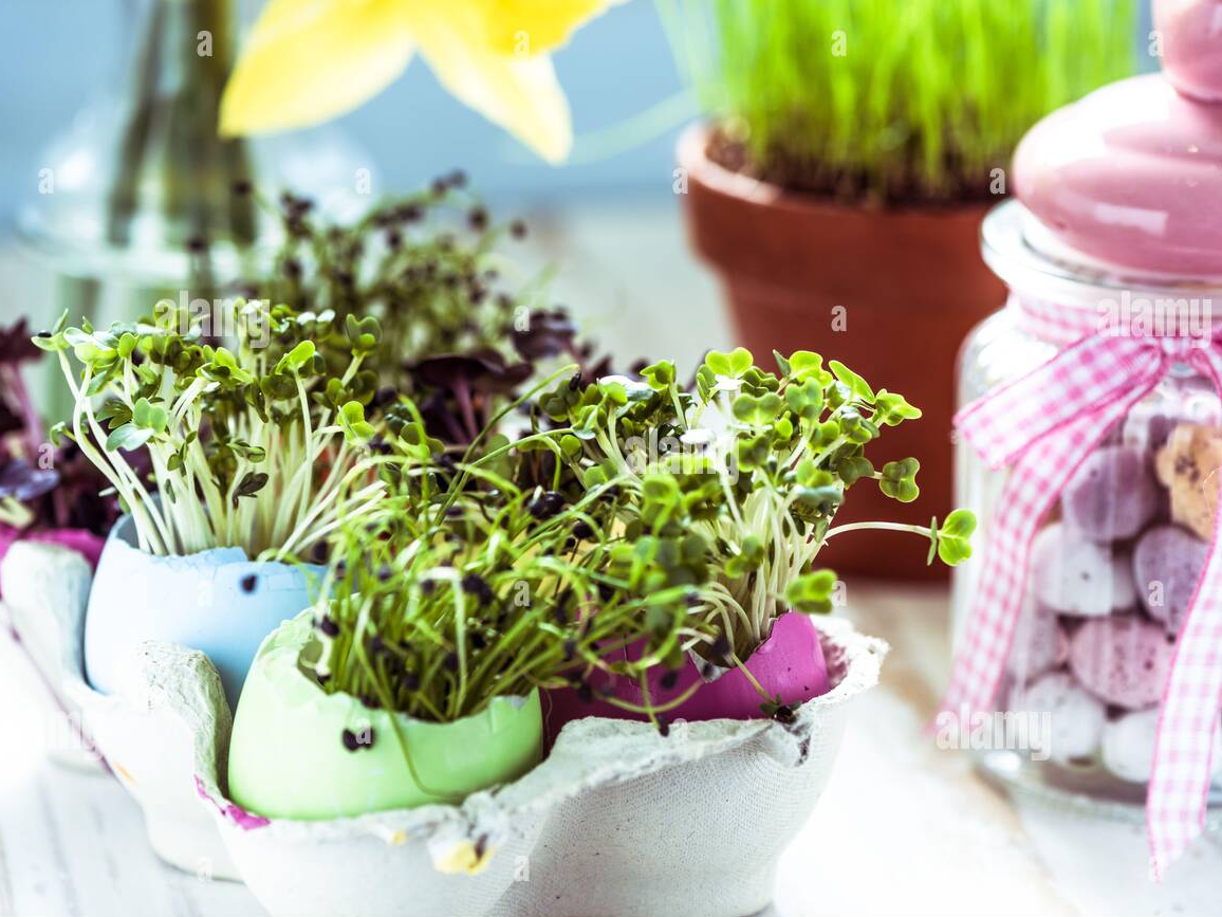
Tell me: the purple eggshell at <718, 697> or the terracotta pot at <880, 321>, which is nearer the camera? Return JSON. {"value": "purple eggshell"}
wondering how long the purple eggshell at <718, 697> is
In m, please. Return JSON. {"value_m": 0.043}
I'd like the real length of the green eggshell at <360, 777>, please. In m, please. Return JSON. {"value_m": 0.044}
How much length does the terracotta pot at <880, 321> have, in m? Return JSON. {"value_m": 0.106}
